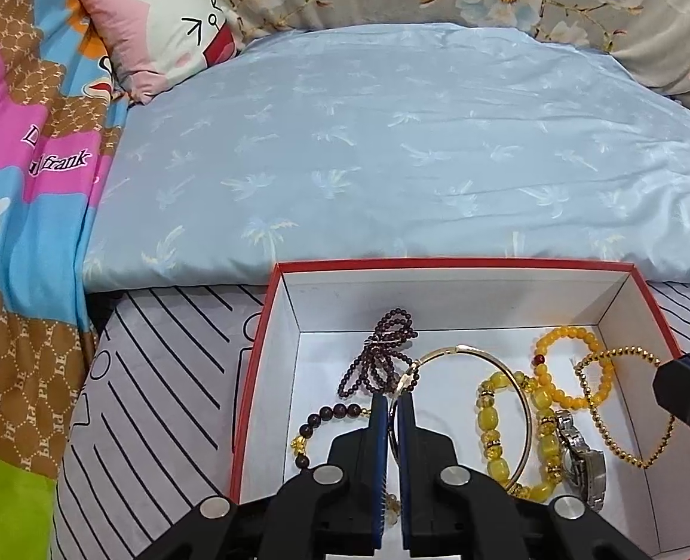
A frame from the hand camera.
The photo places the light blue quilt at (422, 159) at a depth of 327 mm.
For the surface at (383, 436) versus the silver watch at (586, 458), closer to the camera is the surface at (383, 436).
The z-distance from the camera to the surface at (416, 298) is 217 mm.
